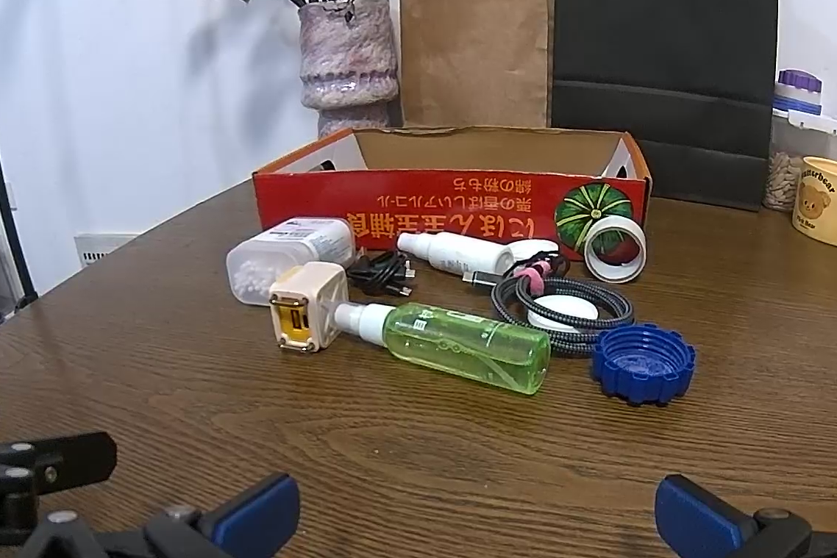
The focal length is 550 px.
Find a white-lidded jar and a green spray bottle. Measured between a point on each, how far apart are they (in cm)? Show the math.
White-lidded jar: pixel (255, 265), depth ≈ 35.3 cm
Green spray bottle: pixel (476, 347), depth ≈ 27.0 cm
Offset across the image ≈ 16.4 cm
Depth offset = 35.3 − 27.0 = 8.3 cm
Distance = √(offset across the image² + depth offset²) = √(16.4² + 8.3²) = 18.4 cm
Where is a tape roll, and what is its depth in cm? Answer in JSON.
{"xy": [607, 271], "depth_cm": 39.6}
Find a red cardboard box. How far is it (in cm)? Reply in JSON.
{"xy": [504, 184], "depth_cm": 39.7}
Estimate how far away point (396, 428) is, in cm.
25.6
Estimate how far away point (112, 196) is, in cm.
99.9
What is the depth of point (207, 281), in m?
0.412
